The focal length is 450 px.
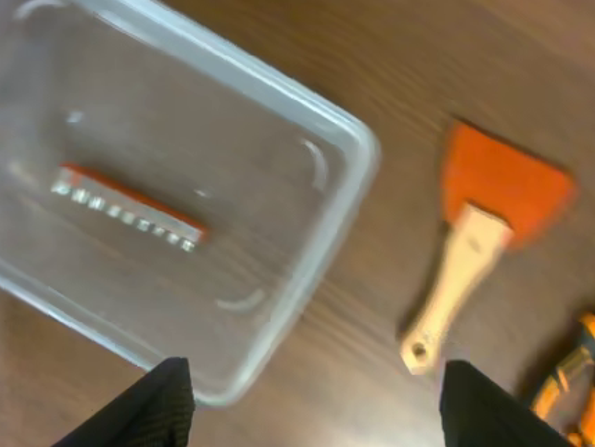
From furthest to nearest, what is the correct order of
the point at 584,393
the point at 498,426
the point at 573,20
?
the point at 584,393
the point at 573,20
the point at 498,426

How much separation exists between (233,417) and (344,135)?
9.60 inches

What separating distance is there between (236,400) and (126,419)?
1.064ft

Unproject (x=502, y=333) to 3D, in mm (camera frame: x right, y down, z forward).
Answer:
(159, 85, 345)

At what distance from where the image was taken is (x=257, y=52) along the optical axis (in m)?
0.34

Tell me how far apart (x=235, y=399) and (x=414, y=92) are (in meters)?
0.28

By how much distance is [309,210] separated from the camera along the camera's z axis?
1.150 ft

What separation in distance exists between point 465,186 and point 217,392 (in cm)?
25.6

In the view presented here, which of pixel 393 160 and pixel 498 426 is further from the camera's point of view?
pixel 393 160

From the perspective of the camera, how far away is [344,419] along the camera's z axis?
0.36m

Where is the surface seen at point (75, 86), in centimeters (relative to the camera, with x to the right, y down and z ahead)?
(-17.7, -10.9, 36.1)

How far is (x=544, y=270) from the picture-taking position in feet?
1.11

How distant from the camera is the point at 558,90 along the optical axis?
1.072ft

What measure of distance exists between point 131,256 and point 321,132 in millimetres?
181

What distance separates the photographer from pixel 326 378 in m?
0.36

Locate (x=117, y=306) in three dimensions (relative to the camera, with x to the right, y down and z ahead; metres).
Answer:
(-0.147, 0.067, 0.372)

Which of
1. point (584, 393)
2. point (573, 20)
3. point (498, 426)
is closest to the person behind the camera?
point (498, 426)

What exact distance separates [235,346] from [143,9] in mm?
275

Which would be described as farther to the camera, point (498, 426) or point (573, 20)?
point (573, 20)

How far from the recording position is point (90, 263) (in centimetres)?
37.1

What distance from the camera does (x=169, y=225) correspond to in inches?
14.05

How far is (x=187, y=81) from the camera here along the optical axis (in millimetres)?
351

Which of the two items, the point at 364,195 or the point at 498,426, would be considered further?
the point at 364,195
